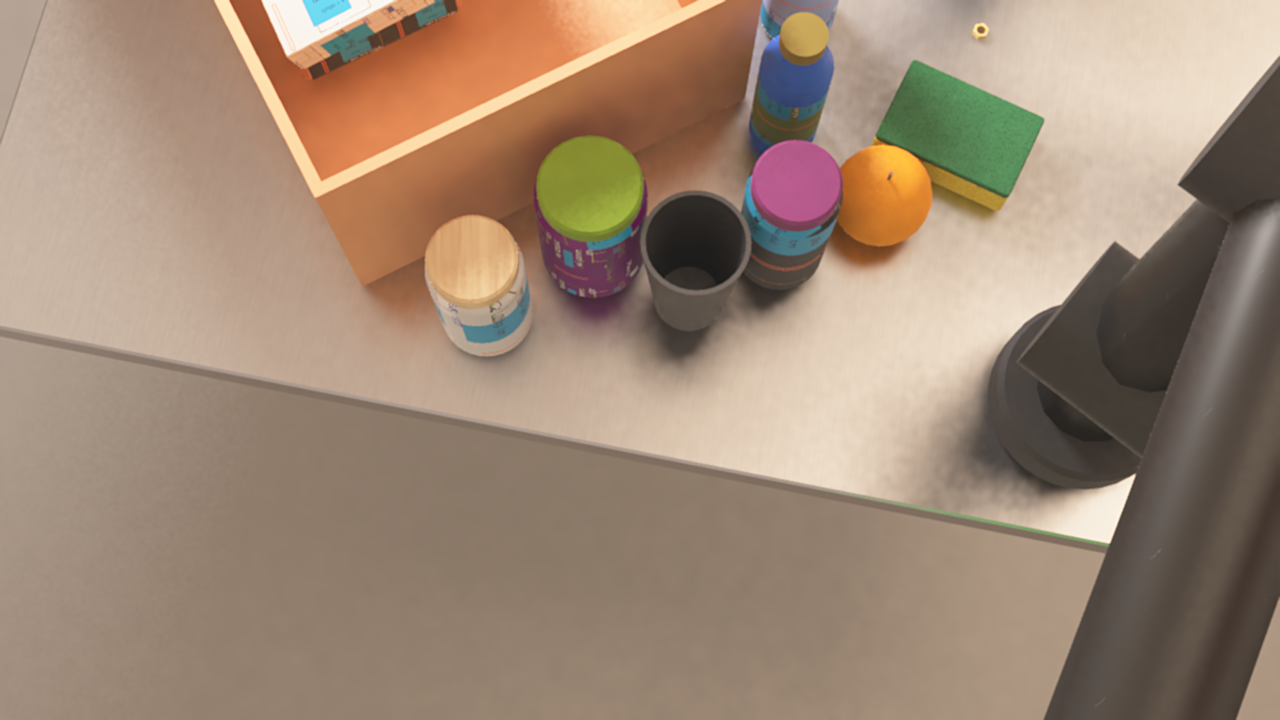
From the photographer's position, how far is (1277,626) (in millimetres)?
1838

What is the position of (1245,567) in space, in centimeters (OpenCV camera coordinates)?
(24.4, 8.4, 63.6)

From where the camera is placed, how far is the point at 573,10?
113.3 centimetres

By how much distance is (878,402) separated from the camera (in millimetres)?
1063

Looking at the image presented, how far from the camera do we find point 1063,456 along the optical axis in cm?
101.9

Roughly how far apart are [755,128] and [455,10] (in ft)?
0.738

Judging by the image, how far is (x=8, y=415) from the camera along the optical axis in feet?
6.197

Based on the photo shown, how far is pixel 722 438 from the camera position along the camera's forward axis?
1.056m

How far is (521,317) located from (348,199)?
145 mm

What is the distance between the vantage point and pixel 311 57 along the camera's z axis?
40.88 inches

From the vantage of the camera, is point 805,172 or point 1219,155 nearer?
point 1219,155

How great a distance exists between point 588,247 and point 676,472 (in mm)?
927

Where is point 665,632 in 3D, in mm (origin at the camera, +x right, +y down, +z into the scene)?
(30, 316, 1830)

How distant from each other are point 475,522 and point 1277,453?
1308 mm

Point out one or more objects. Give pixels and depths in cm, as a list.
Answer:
- sponge (960, 134): 108.0 cm

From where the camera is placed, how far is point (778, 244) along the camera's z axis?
990 mm

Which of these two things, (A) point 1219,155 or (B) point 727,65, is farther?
(B) point 727,65

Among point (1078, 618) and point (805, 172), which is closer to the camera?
point (805, 172)
